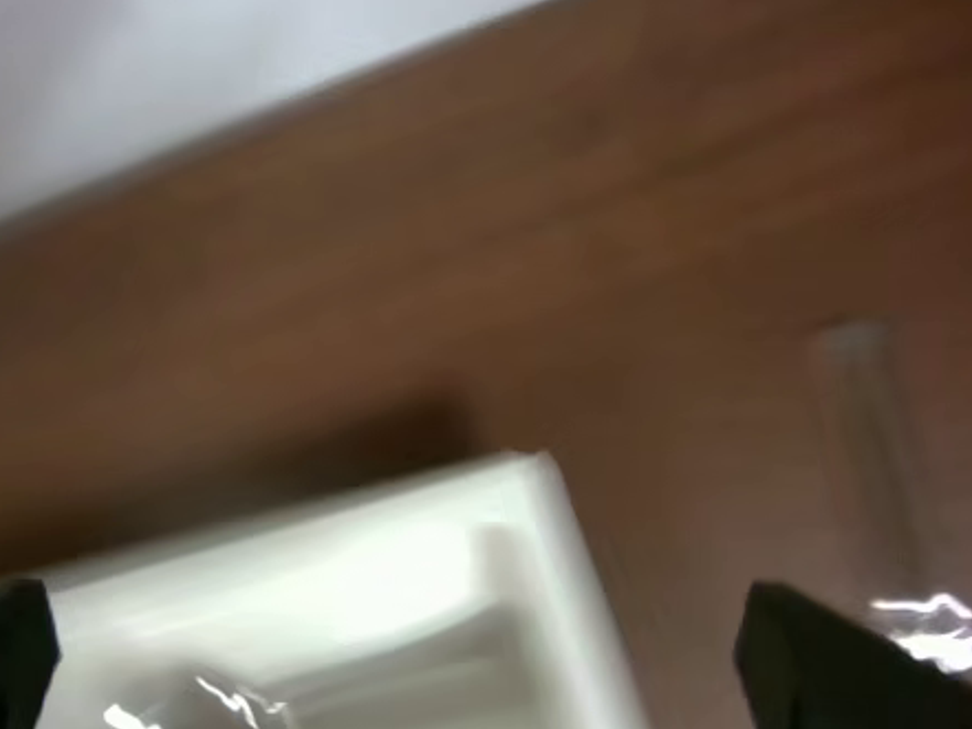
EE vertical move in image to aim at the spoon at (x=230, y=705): Down
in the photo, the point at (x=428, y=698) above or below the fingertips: Below
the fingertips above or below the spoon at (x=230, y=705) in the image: Above
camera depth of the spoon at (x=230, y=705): 34 cm
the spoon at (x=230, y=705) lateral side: Left
